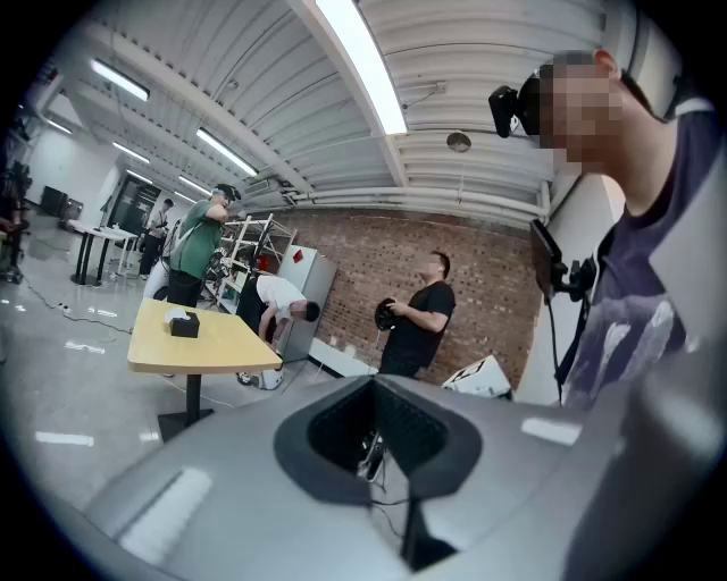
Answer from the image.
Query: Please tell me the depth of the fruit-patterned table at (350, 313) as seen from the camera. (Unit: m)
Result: The camera can't see the fruit-patterned table from here.
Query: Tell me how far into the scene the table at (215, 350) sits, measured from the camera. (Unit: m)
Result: roughly 0.54 metres
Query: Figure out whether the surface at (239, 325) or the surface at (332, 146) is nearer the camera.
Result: the surface at (239, 325)
